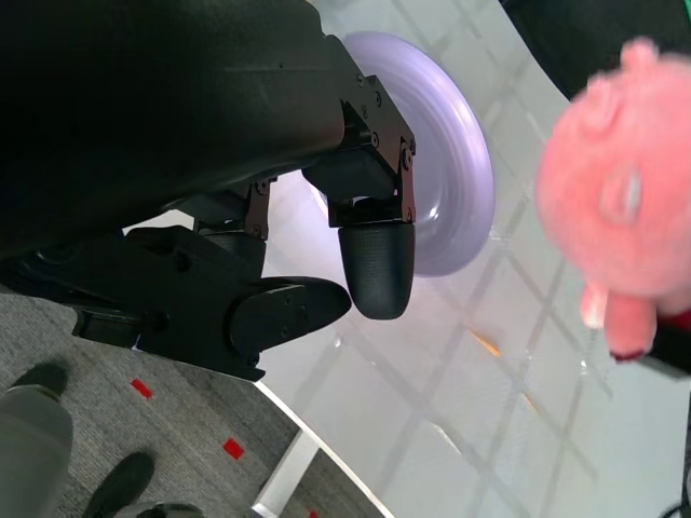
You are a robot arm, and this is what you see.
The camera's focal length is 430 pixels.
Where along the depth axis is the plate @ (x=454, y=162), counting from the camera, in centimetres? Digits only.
36.9
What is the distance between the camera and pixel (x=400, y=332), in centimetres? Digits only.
32.8
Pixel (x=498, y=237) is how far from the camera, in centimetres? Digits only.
42.9
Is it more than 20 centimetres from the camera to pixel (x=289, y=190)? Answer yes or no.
Yes
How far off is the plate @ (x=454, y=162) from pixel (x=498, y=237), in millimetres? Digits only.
105
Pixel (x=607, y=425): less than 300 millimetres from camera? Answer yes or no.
No
